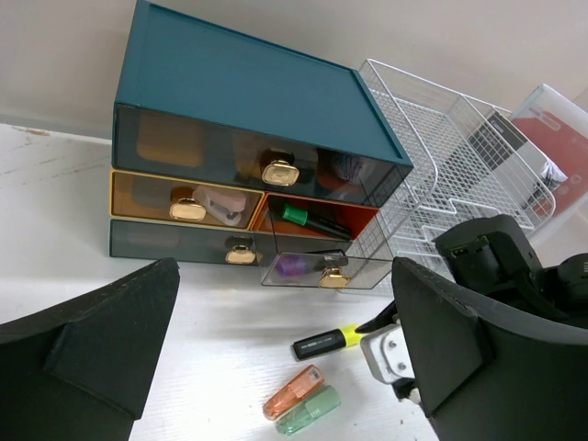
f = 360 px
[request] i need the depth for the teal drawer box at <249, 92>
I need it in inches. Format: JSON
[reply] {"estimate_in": 15.7}
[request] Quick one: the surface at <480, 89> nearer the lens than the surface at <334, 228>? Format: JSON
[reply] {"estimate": false}
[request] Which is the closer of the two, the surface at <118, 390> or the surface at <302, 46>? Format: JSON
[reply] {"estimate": "surface at <118, 390>"}
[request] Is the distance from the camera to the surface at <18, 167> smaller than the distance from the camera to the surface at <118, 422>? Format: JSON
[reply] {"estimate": false}
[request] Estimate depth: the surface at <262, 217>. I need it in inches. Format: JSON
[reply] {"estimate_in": 17.7}
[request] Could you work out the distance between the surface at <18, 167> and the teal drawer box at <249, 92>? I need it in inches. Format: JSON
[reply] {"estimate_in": 14.1}
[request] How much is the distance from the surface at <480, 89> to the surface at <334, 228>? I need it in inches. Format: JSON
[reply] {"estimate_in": 18.8}
